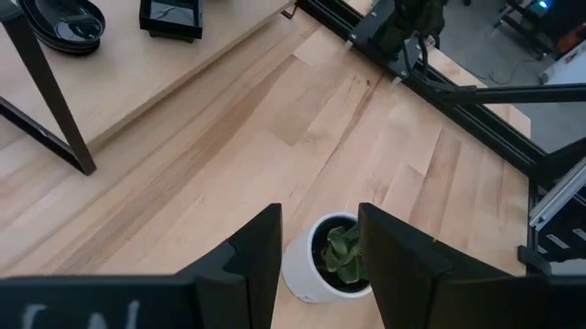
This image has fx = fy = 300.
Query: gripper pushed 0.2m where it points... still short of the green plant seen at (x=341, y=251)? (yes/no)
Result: no
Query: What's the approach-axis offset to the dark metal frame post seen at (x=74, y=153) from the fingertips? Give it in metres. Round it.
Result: 0.13m
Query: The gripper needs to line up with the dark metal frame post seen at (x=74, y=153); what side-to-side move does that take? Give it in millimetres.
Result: left 193mm
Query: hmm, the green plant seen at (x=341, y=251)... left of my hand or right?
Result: right
